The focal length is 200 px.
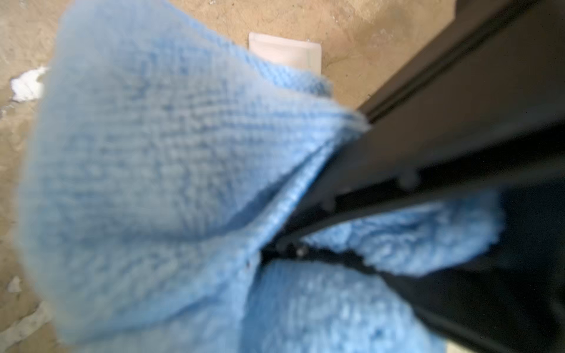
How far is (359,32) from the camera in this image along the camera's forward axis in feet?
0.509

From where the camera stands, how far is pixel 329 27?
0.491 feet

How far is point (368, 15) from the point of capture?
0.162 meters

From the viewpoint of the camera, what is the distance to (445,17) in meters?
0.183

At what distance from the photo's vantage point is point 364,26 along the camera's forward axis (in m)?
0.158

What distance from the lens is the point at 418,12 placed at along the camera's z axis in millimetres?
177

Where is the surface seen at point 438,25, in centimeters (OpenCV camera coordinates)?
(14.3, -12.6, 17.9)

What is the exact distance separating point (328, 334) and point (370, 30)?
19.3 cm

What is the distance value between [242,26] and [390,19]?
12.7cm

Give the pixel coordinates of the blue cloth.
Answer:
(152, 168)

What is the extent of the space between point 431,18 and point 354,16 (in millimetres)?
82

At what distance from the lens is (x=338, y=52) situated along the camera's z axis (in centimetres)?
14.6

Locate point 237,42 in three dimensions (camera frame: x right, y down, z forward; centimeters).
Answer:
(-2.8, -8.1, 13.0)

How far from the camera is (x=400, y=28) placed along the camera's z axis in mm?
167
